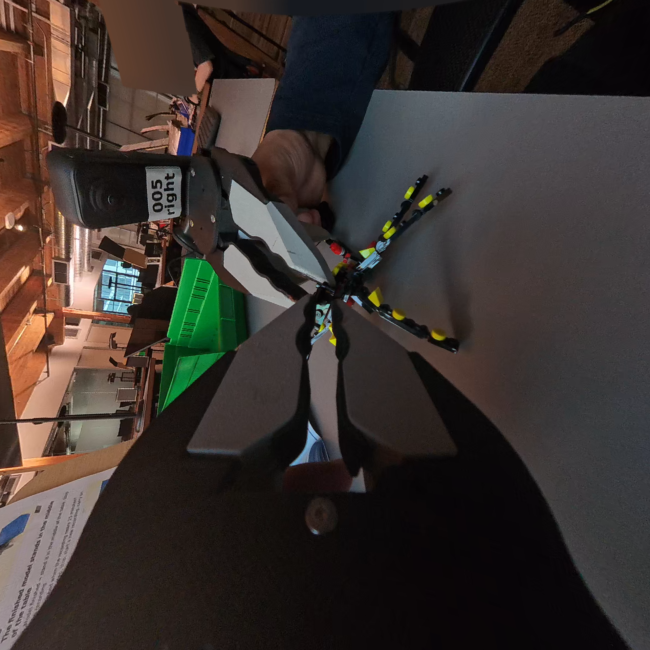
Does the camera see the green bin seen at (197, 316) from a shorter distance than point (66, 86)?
yes

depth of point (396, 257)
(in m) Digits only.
0.200

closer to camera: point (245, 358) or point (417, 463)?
point (417, 463)

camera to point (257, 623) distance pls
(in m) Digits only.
0.039

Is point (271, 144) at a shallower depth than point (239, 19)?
yes

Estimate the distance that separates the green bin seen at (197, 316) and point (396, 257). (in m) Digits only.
0.526

